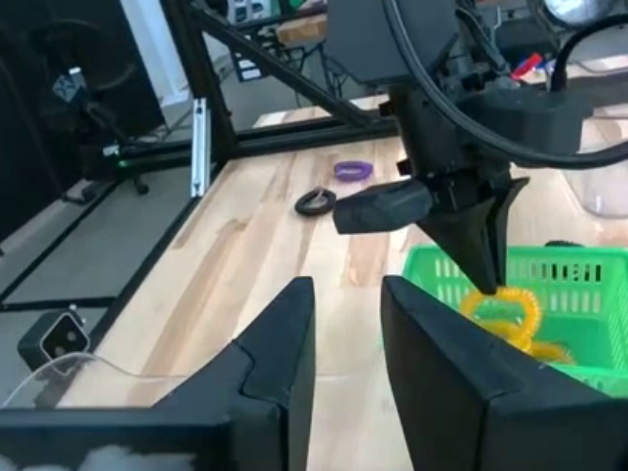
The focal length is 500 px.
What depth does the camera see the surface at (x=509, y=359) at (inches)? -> 2.8 in
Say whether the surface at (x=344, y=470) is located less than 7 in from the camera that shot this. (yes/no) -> no
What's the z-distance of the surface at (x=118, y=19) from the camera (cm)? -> 323.1 cm
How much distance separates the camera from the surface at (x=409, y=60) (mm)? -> 225 mm
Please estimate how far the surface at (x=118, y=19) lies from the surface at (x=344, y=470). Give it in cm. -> 356.1 cm
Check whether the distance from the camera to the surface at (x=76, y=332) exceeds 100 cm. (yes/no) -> no
